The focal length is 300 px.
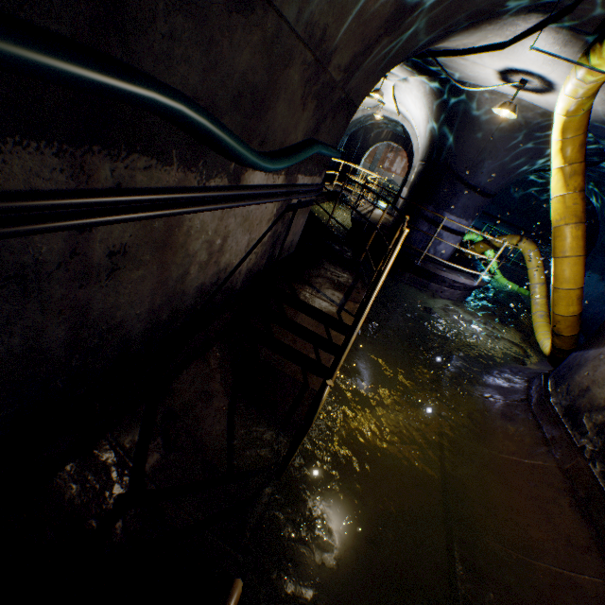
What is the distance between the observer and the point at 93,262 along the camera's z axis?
1.58 m

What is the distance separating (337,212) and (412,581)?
14507 mm

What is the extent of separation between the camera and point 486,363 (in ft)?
20.3

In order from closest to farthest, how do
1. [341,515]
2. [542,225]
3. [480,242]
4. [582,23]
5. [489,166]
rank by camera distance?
[341,515] < [582,23] < [489,166] < [480,242] < [542,225]

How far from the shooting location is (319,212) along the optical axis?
13727 mm

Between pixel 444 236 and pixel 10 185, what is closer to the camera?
pixel 10 185

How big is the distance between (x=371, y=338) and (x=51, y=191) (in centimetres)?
513

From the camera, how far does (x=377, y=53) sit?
3.20 metres

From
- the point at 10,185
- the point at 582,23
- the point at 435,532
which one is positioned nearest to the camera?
the point at 10,185

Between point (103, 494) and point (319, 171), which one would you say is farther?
point (319, 171)

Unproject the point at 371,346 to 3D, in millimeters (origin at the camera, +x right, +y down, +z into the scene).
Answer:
(1232, 790, 5438)

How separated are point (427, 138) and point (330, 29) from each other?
7698mm

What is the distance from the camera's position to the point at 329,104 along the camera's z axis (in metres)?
3.23

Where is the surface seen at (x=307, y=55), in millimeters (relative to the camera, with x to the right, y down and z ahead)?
(39, -1874, 2293)

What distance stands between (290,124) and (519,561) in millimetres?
4528

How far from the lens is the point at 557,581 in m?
2.67

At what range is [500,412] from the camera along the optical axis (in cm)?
462

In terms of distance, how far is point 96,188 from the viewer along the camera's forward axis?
1396mm

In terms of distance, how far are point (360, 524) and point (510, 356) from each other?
5.91 m

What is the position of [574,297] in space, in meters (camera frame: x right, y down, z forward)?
(4.46, -0.09, 4.96)

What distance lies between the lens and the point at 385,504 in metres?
2.99

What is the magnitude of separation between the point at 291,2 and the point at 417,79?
24.7 feet

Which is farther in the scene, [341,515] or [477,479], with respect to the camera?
[477,479]
